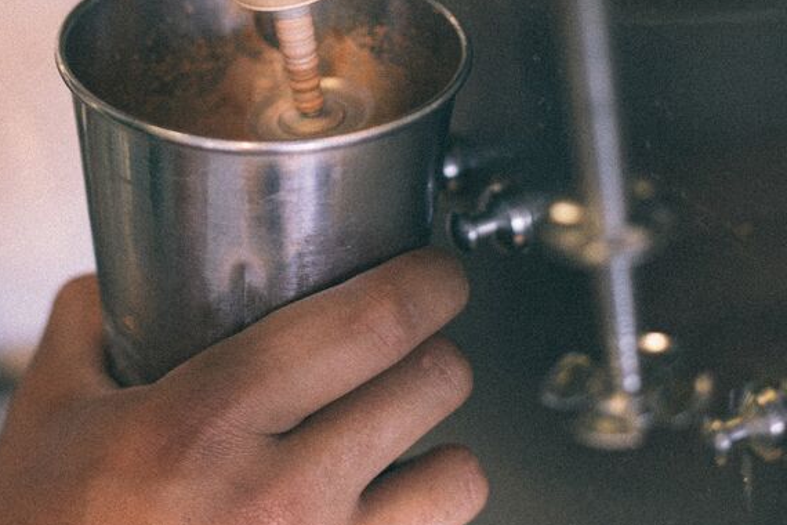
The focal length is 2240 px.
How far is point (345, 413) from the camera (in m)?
0.598
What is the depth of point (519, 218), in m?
0.642
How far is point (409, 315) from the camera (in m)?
0.592
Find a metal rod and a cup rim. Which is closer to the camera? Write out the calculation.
Metal rod: at (588, 43), depth ≈ 51.0 cm
Cup rim: at (258, 142), depth ≈ 56.4 cm
Compare the depths: 51.0 < 56.4
Closer: metal rod
